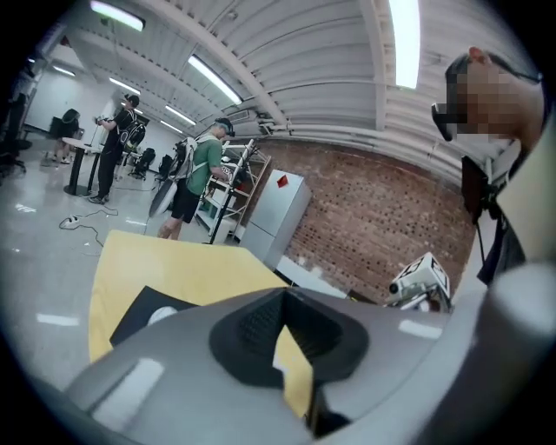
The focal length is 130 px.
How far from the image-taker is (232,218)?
2.91 metres

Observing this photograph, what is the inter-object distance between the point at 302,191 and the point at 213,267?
153.3cm

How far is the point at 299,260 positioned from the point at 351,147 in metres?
2.08

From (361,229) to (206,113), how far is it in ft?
16.87

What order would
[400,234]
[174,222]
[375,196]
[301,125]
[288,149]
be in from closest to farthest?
1. [174,222]
2. [400,234]
3. [375,196]
4. [301,125]
5. [288,149]

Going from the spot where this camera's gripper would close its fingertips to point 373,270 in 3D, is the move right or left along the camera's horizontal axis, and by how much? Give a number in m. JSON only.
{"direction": "right", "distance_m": 1.226}

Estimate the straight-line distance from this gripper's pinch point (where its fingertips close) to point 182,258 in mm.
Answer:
418

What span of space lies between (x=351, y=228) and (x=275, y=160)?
2.02m

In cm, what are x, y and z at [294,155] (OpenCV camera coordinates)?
(29.1, -132.2, 244.0)

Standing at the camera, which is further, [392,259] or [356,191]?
[356,191]

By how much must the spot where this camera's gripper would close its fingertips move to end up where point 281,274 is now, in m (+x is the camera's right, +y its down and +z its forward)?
(0.019, 0.841, 2.015)

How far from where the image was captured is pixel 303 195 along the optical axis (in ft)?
5.88

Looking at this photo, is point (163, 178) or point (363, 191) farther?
point (163, 178)

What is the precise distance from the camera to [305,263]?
1.98m

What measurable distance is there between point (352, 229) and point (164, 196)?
2260mm

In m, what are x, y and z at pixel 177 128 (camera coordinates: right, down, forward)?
(-4.470, -4.071, 4.116)

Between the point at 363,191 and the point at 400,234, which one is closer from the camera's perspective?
the point at 400,234

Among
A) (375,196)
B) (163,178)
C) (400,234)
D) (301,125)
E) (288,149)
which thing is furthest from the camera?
(163,178)

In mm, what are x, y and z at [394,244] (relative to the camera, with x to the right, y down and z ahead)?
(1500, 305, 1386)

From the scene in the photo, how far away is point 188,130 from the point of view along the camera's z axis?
449.7cm

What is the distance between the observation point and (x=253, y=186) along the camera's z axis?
2.75 m

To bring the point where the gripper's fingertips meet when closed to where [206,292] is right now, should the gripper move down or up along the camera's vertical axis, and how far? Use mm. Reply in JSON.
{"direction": "down", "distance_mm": 136}

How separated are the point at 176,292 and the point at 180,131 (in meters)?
7.17

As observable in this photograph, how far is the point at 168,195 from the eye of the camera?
101.3 cm

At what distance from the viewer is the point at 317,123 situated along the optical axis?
7.116 feet

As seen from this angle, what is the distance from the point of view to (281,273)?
6.980 ft

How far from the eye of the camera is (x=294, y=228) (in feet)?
6.75
